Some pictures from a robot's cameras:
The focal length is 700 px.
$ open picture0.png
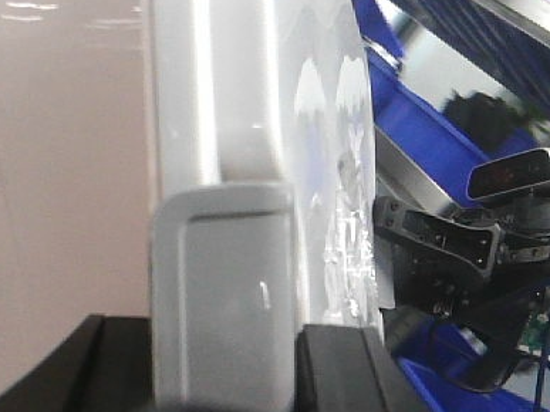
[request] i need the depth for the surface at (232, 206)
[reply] 8.9 cm
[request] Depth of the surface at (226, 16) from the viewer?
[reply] 10.2 cm
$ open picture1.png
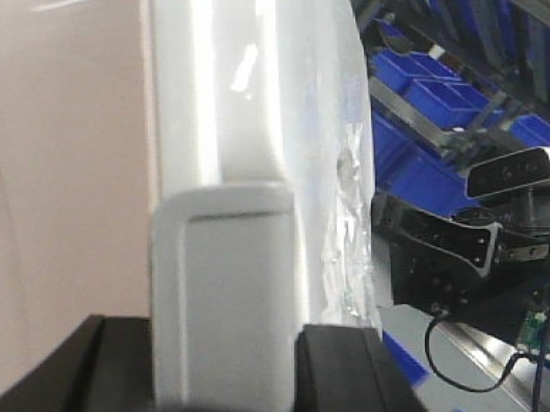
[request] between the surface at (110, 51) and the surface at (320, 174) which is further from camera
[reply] the surface at (320, 174)
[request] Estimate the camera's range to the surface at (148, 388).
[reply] 9.0 cm
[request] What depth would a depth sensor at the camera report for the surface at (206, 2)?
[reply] 9.5 cm
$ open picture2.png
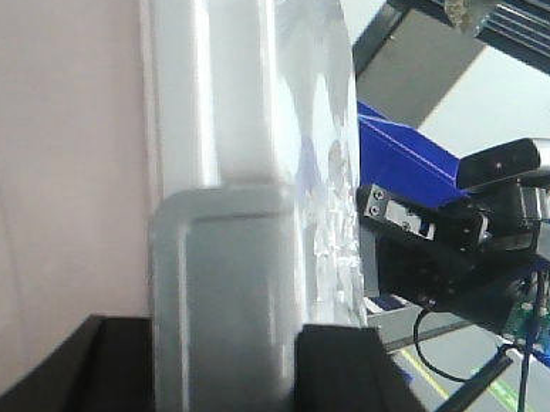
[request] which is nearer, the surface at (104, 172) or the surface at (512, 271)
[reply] the surface at (104, 172)
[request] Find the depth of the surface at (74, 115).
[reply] 12.1 cm
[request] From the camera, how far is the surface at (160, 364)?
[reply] 9.2 cm
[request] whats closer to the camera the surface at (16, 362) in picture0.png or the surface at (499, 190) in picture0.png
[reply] the surface at (16, 362) in picture0.png
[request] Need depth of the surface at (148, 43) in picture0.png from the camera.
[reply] 10.0 cm
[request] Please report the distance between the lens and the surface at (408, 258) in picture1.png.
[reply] 46.6 cm
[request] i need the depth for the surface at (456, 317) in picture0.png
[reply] 43.9 cm
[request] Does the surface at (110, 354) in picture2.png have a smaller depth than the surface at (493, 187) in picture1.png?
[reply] yes
